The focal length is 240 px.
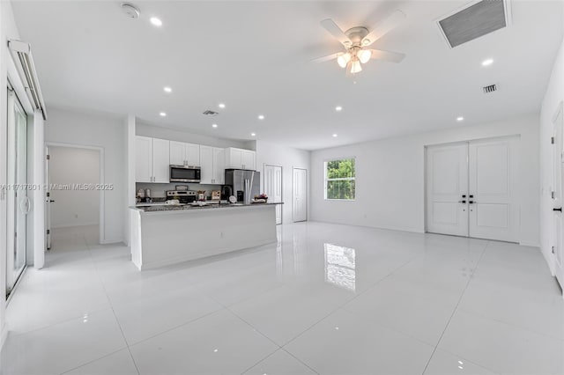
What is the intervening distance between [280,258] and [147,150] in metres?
3.99

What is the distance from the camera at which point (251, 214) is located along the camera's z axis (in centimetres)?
505

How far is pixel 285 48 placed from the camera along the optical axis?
2.74 metres

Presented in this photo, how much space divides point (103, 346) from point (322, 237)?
4.82 m

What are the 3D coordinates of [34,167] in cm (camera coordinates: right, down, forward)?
(-368, -30, 363)

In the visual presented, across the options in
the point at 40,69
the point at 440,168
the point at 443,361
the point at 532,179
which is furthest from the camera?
the point at 440,168

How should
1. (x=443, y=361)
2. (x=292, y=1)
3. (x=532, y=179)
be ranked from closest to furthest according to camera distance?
(x=443, y=361) → (x=292, y=1) → (x=532, y=179)

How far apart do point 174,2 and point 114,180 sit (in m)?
4.63

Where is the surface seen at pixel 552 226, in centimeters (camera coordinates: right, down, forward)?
(391, 57, 352)

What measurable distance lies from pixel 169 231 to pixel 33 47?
2733 millimetres

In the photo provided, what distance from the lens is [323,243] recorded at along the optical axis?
17.5 ft

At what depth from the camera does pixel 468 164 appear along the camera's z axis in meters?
5.98

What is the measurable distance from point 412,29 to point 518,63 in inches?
71.0

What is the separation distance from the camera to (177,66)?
3.14m

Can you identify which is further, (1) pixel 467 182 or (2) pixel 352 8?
(1) pixel 467 182

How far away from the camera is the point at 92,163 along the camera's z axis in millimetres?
8125

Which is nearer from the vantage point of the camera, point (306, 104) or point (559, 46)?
point (559, 46)

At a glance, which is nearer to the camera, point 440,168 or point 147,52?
point 147,52

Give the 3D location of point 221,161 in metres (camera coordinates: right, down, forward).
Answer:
(-1.75, -0.75, 7.05)

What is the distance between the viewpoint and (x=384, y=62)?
2.99 meters

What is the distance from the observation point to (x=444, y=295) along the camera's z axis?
2.72 meters

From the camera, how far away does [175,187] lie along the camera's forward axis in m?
6.39

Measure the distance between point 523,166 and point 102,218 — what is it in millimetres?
9153
